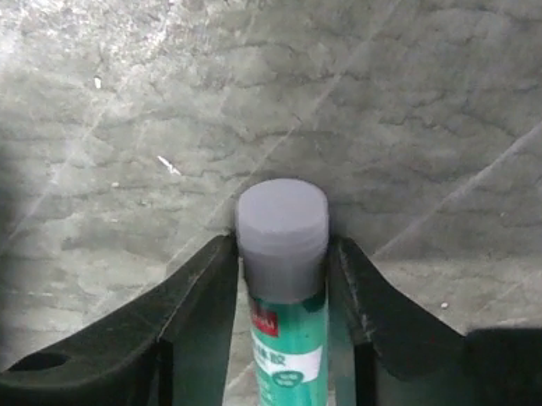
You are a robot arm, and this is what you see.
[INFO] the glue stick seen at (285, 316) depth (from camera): 0.14 metres
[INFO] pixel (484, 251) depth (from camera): 0.15 metres
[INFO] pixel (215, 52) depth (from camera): 0.12 metres
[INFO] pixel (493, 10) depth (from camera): 0.11 metres
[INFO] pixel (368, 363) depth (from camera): 0.07 metres
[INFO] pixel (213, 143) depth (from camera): 0.14 metres
